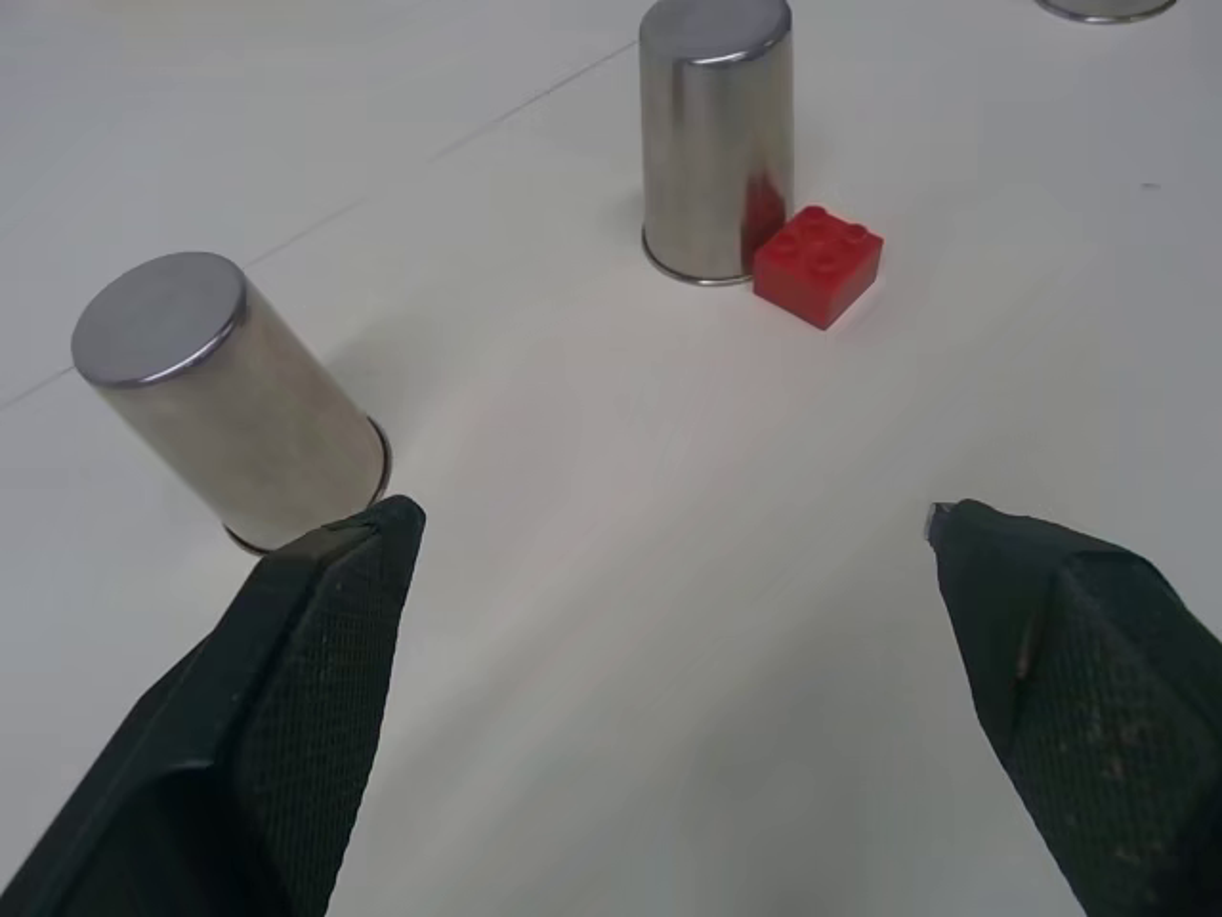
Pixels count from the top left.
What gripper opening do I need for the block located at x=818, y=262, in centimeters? about 4 centimeters
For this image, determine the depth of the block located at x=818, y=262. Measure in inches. about 10 inches
